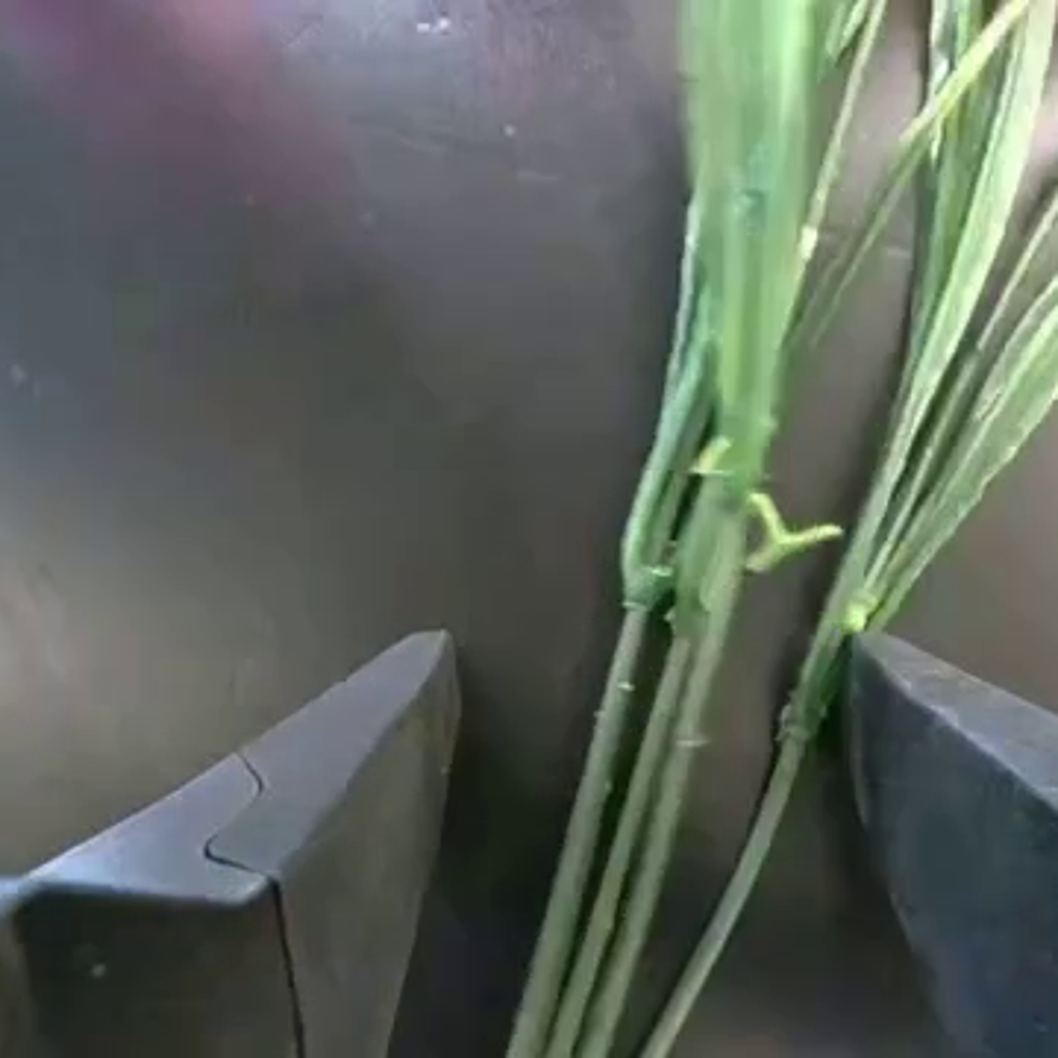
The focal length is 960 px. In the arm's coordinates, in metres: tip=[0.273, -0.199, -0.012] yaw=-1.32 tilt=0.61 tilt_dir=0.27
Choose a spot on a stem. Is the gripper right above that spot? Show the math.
Stem: pixel (612, 718)
Spot straight below the gripper: (666, 681)
Gap right in the picture ~ -0.006 m
Gap up in the picture ~ -0.005 m
Picture right, in the arm's axes = (cos(yaw), sin(yaw)) = (cos(-1.32), sin(-1.32)) = (0.248, -0.969)
Picture up, in the arm's axes = (-sin(yaw), cos(yaw)) = (0.969, 0.248)
Move = gap right * picture right + gap up * picture up = -0.006 * (0.248, -0.969) + (-0.005) * (0.969, 0.248) = (-0.006, 0.005) m
New position = tip + move = (0.273, -0.199) + (-0.006, 0.005) = (0.267, -0.194) m
Length of the move = sqrt((-0.006)**2 + 0.005**2) = 0.008 m
Lined up (within 0.02 m)? 0.008 < 0.02, so yes
